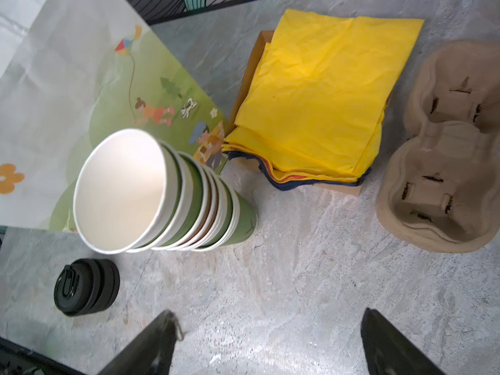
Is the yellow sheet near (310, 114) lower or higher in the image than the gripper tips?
higher
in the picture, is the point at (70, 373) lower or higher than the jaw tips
lower
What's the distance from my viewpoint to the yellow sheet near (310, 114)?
about 12.7 inches
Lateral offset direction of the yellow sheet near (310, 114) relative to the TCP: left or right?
right
